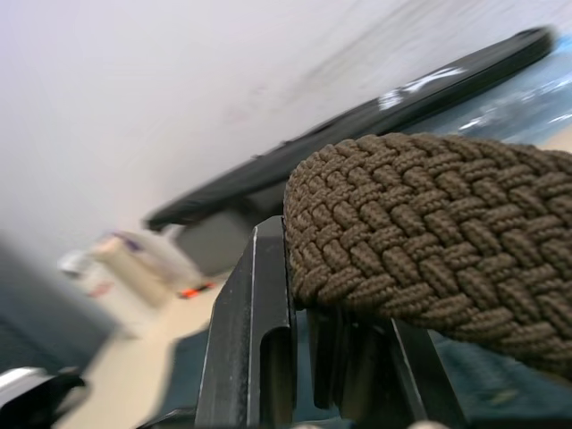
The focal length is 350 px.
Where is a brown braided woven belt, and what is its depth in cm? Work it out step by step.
Position in the image: (441, 234)
Edge pixels: (422, 326), (451, 136)
Apparent size = √((451 − 422)² + (326 − 136)²) = 192 px
Real size ≈ 3.5 cm
Distance = focal length × real size / apparent size = 350 × 3.5 / 192 = 6.4 cm
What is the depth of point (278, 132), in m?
0.668
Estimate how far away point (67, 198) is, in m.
0.815
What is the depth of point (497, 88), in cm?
45.1
